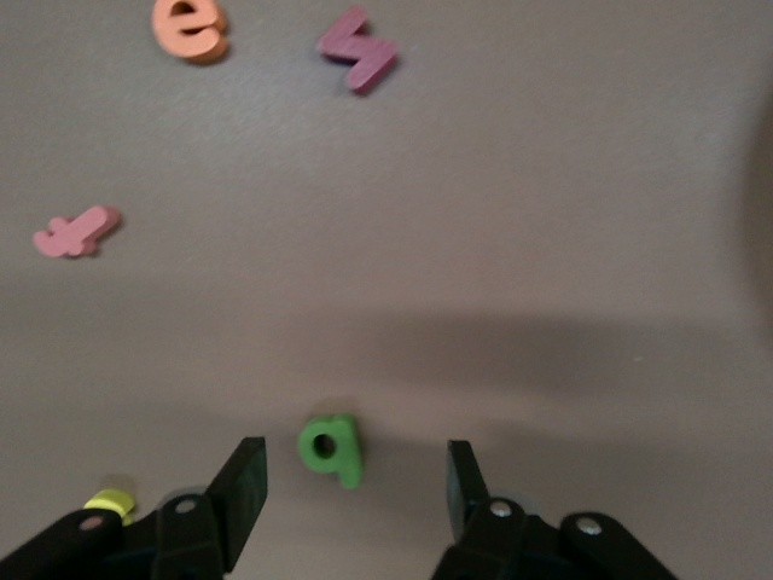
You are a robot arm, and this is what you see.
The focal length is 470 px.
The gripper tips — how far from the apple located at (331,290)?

can't see any apple

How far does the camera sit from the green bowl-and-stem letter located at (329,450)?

roughly 21.0 cm

